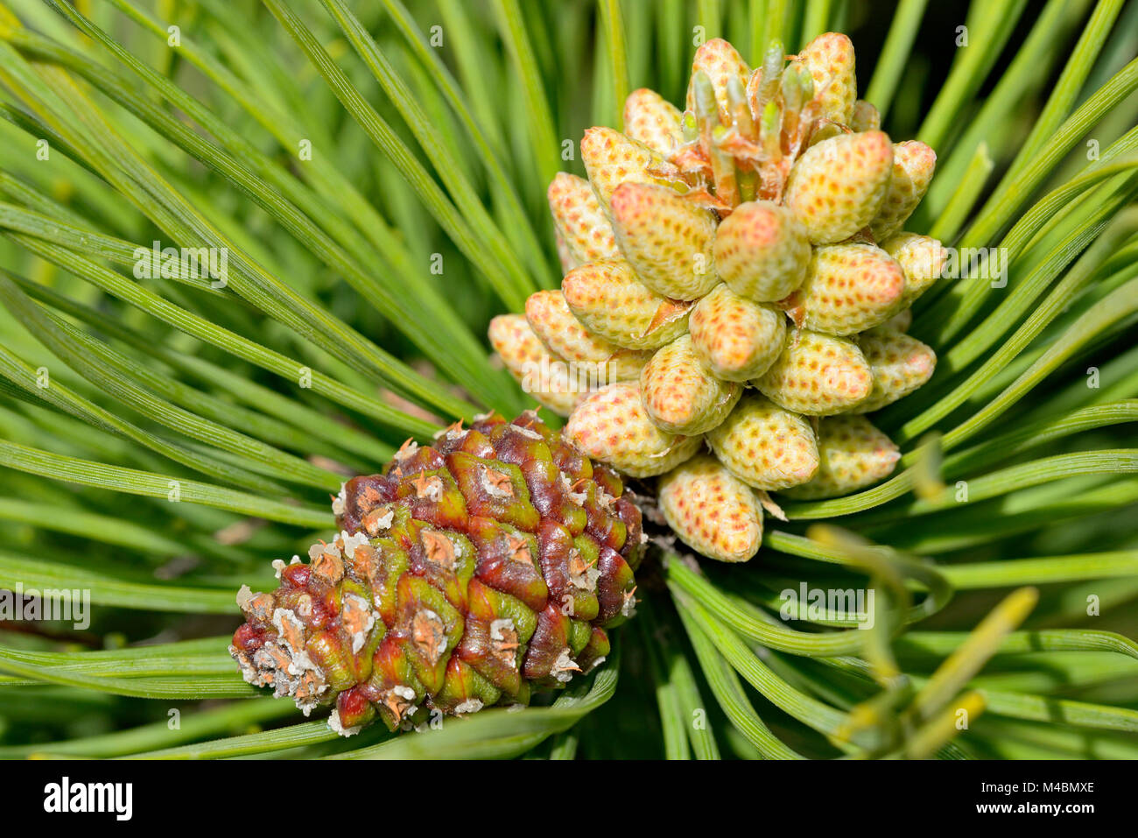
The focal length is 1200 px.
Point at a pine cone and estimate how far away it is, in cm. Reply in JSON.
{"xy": [452, 580], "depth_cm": 8.1}
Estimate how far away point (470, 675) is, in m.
0.081
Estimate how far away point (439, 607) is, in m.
0.080
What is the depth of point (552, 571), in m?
0.084
